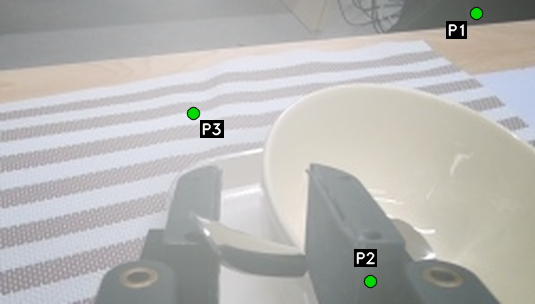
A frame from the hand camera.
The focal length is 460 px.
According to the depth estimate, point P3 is 277 millimeters from the camera.
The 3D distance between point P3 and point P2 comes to 214 millimeters.
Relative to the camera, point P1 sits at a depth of 1387 millimeters.
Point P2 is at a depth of 77 millimeters.
